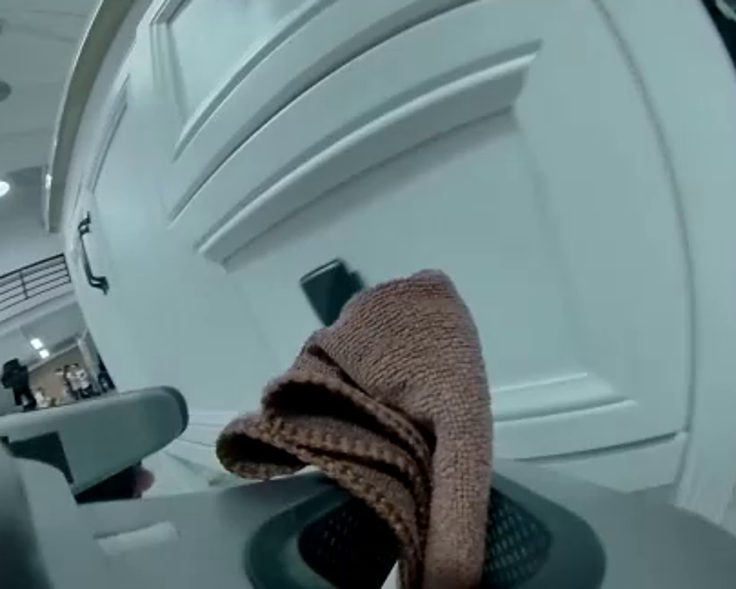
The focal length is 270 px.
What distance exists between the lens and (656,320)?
7.4 centimetres

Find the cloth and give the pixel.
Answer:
(389, 419)

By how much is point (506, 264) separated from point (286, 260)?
0.390 ft

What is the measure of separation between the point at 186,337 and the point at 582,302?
1.024 ft

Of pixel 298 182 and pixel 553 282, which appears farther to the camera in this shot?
pixel 298 182

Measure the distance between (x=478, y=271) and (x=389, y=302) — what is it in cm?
5.2

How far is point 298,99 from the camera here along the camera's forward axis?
0.403 ft

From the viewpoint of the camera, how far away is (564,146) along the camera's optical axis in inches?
3.11

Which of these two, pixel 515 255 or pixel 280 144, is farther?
pixel 280 144

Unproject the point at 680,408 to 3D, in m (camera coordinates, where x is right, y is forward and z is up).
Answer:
(0.144, 0.070, -0.053)

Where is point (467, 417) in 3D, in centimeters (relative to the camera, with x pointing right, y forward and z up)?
(2.5, 6.4, -3.3)

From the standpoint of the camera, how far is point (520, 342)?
10.9 centimetres

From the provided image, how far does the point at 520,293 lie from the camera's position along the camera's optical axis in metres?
0.104

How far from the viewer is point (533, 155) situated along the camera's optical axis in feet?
0.283

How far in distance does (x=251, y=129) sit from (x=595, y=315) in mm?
196

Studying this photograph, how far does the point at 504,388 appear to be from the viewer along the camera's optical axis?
118mm

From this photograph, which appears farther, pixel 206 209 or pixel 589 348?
pixel 206 209

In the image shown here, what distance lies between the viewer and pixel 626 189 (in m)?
0.071
